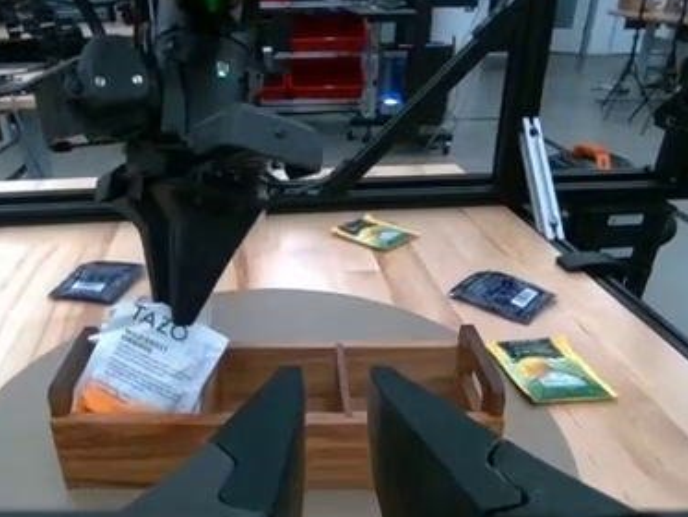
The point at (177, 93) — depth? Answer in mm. 306
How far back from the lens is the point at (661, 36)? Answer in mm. 4750
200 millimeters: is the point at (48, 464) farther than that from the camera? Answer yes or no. Yes.
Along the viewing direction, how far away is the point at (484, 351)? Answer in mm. 352
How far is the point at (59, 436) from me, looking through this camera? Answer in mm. 302
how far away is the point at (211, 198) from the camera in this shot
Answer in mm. 307
